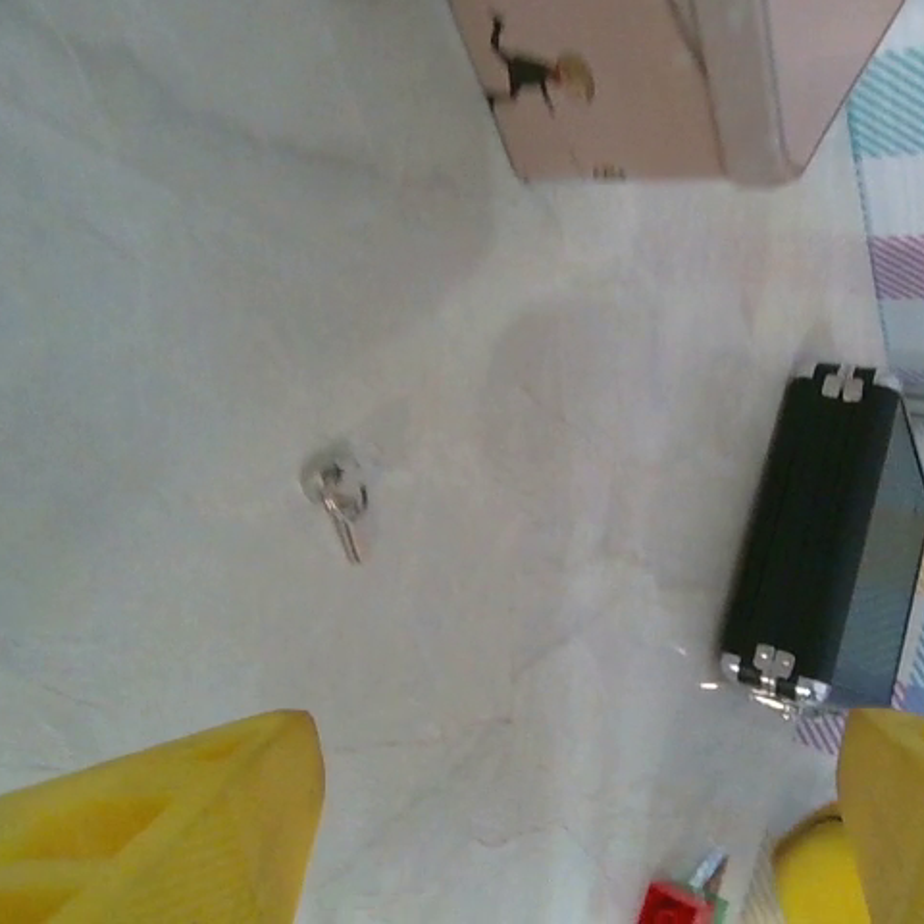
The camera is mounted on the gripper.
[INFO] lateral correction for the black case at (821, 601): Right.
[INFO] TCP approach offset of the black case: 282 millimetres.
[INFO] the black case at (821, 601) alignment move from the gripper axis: Right by 141 millimetres, down by 185 millimetres.
